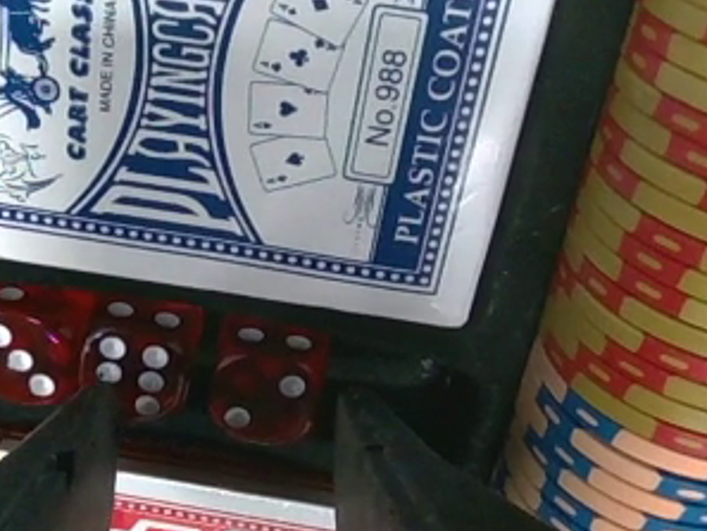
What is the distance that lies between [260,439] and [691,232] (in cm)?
7.1

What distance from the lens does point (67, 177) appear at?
12.7 cm

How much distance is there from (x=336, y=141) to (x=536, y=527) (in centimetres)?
5.7

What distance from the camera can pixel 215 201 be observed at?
0.129m

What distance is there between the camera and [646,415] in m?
0.124

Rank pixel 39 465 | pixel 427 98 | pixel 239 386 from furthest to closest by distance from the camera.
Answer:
pixel 239 386
pixel 427 98
pixel 39 465

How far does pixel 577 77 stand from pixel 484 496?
56mm

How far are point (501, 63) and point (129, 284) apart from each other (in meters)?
0.062

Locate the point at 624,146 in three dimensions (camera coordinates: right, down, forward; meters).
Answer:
(0.033, -0.014, 0.119)

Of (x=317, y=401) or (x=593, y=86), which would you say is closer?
(x=593, y=86)

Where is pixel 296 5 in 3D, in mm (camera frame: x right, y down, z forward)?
(-7, -32, 117)

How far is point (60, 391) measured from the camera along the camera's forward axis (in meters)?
0.145

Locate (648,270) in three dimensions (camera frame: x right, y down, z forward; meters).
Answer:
(0.035, 0.001, 0.119)

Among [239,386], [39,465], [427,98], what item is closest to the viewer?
[39,465]

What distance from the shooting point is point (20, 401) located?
146mm

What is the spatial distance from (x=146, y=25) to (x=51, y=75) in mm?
15

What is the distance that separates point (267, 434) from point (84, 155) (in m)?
0.053

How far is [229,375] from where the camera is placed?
142 millimetres

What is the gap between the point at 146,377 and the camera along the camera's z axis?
144 mm

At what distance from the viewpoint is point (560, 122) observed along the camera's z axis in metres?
0.126

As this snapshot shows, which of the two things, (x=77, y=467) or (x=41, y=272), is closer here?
(x=77, y=467)

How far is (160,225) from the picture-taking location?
0.131m
